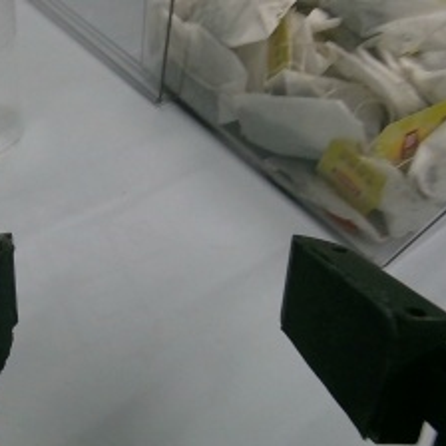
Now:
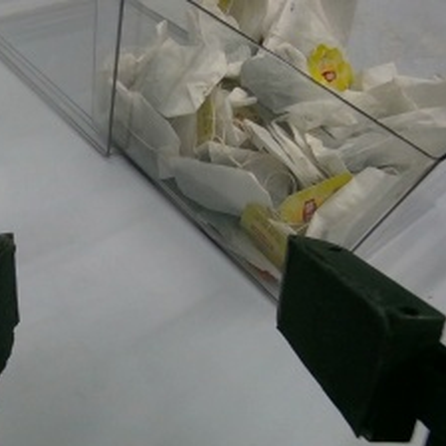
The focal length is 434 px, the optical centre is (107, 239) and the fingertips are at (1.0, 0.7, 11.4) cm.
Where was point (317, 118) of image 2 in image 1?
[416, 38]
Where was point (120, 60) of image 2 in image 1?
out of view
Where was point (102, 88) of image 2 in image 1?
[155, 24]
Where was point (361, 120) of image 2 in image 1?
out of view
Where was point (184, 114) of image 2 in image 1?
[253, 41]
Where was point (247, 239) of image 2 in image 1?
[326, 186]
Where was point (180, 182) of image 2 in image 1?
[244, 124]
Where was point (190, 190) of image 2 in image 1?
[257, 132]
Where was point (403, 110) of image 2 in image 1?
out of view
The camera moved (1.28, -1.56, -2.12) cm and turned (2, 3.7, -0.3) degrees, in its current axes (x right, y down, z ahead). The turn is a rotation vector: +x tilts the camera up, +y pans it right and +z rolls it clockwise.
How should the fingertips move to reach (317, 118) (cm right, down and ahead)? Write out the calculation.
In image 1: (416, 38)
Lens distortion: small
Corrected for the turn = (416, 38) rotated by (-2, -3.7, 0.3) degrees = (372, 65)
Disparity in x = 372 - 317 = 55 px
Pixels from centre = 372 - 107 = 265 px
Depth = (focal length × move right - pixels from centre × move ahead) / disparity = (434 × 1.28 - 265 × (-2.12)) / 55 = (555.52 - (-561.8)) / 55 = 1117.32 / 55 = 20.3 cm
Right of the camera = (x - centre x) × depth / focal length = (317 - 107) × 20.3 / 434 = 9.8 cm
Down from the camera = (y - centre y) × depth / focal length = (118 - 239) × 20.3 / 434 = -5.7 cm
Offset = (right, down, depth) - fingertips = (9.8, -5.7, 20.3) - (1.0, 0.7, 11.4) = (8.8, -6.4, 8.9) cm
Between the fingers? no
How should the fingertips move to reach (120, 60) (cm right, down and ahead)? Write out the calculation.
In image 1: out of view, so can't triangulate
Estimated depth ≈ 23.5 cm
Right of the camera = (x - centre x) × depth / focal length = (120 - 107) × 23.5 / 434 = 0.7 cm
Down from the camera = (y - centre y) × depth / focal length = (60 - 239) × 23.5 / 434 = -9.7 cm
Offset = (right, down, depth) - fingertips = (0.7, -9.7, 23.5) - (1.0, 0.7, 11.4) = (-0.3, -10.4, 12.1) cm
Between the fingers? no
